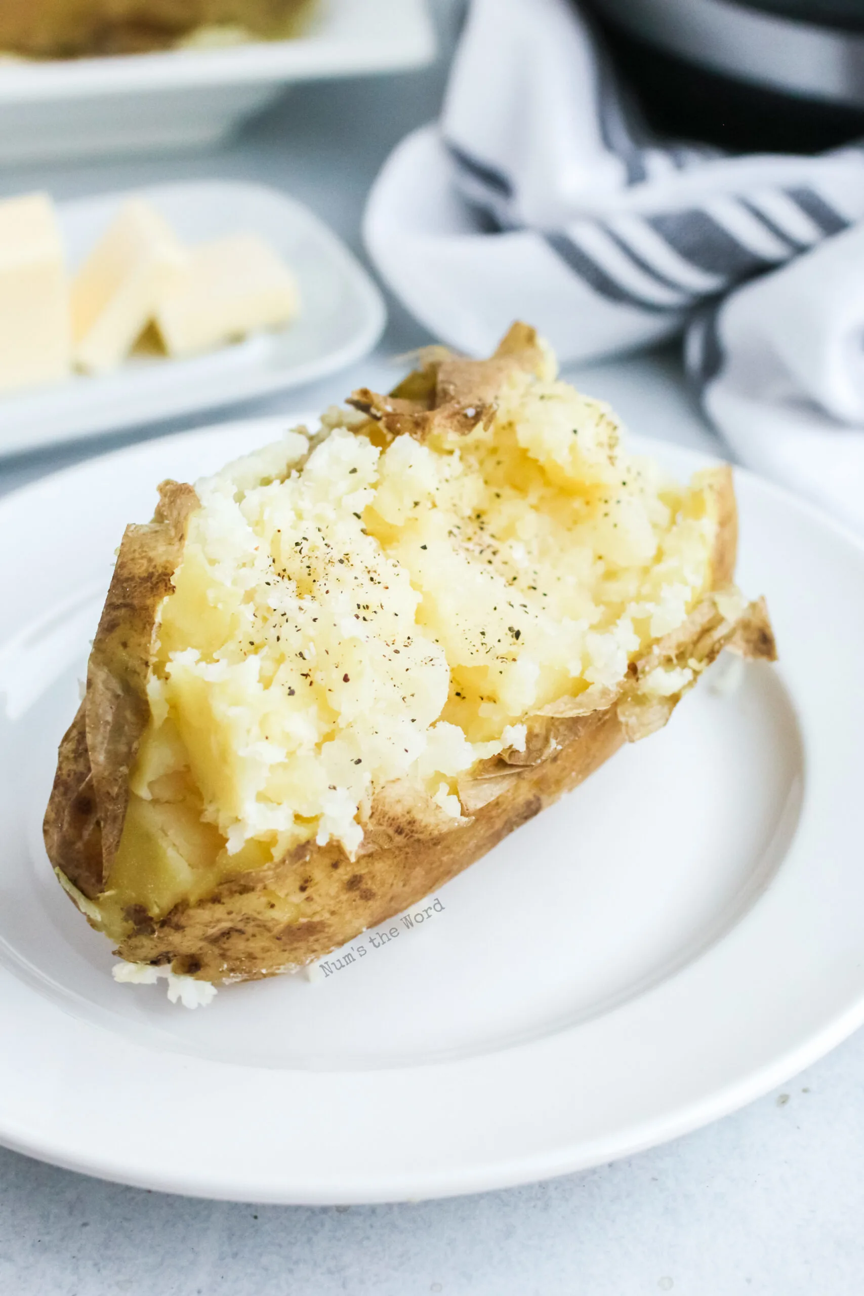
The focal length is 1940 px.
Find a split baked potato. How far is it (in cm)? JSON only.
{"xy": [381, 661], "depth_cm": 26.2}
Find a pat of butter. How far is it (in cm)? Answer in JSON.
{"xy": [123, 285], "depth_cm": 40.8}
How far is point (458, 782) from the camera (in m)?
0.263
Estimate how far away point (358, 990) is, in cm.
26.8
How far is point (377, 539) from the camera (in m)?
0.280
